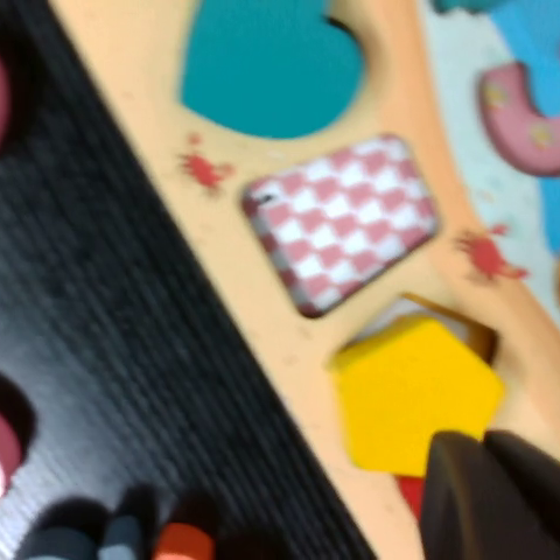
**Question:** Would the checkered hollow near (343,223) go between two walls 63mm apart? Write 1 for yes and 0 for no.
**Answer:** 1

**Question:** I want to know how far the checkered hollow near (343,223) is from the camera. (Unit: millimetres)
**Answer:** 149mm

